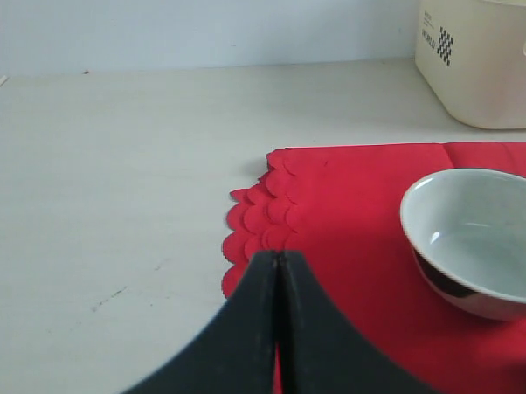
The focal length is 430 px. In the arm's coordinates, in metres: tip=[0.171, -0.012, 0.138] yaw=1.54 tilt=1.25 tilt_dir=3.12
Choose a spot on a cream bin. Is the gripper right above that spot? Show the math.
Cream bin: at (487, 65)
Where the gripper would land: below the picture
Gap right in the picture ≈ 0.213 m
Gap up in the picture ≈ 0.343 m
Picture right, in the arm's axes = (cos(yaw), sin(yaw)) = (cos(1.54), sin(1.54)) = (0.031, 1.000)
Picture up, in the arm's axes = (-sin(yaw), cos(yaw)) = (-1.000, 0.031)
Move = gap right × picture right + gap up × picture up = 0.213 × (0.031, 1.000) + 0.343 × (-1.000, 0.031) = (-0.336, 0.224) m
Target = tip + move = (0.171, -0.012) + (-0.336, 0.224) = (-0.165, 0.212) m
Distance to move = √((-0.336)² + 0.224²) = 0.404 m
Lined up (within 0.02 m)? 0.404 ≥ 0.02, so no
